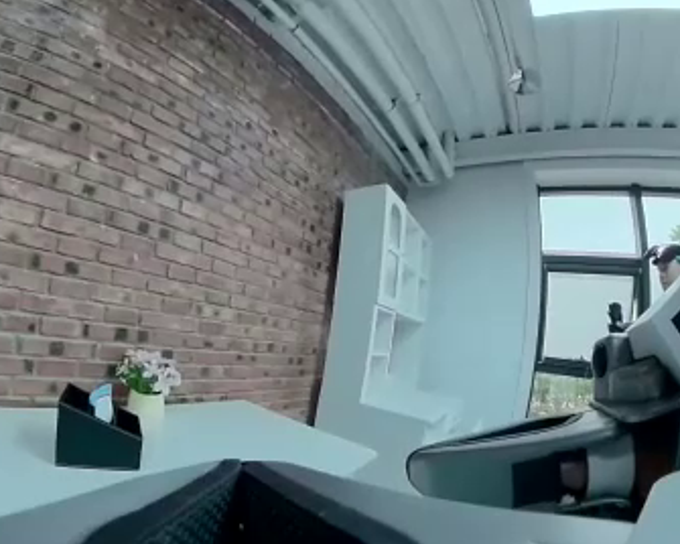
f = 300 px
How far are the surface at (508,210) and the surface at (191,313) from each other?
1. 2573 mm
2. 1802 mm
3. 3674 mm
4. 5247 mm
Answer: 1. 2573 mm
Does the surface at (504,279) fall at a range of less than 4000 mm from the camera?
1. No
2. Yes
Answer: 2. Yes
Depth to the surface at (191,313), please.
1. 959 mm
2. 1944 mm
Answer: 1. 959 mm
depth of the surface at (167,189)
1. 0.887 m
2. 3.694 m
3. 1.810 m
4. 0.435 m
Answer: 1. 0.887 m
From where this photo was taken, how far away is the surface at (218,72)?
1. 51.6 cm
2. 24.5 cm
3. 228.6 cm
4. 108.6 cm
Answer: 4. 108.6 cm
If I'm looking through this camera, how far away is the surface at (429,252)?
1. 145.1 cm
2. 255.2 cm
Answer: 2. 255.2 cm
